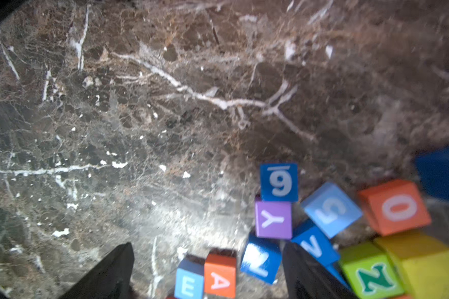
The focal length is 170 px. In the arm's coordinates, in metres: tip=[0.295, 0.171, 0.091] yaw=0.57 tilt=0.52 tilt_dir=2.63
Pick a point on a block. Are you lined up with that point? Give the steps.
Block: pixel (220, 276)
Where the gripper would land: (227, 208)
Gap right in the image: about -0.004 m
Gap up in the image: about -0.059 m
Image right, in the arm's axes = (cos(yaw), sin(yaw)) = (cos(0.57), sin(0.57)) = (0.842, 0.540)
Image up, in the arm's axes = (-sin(yaw), cos(yaw)) = (-0.540, 0.842)
Move = gap right * image right + gap up * image up = -0.004 * (0.842, 0.540) + (-0.059) * (-0.540, 0.842) = (0.028, -0.052) m
New position = tip + move = (0.295, 0.171) + (0.028, -0.052) = (0.323, 0.119) m
Length of the move = sqrt(0.028^2 + (-0.052)^2) = 0.059 m
Lined up (within 0.02 m)? 0.059 >= 0.02, so no
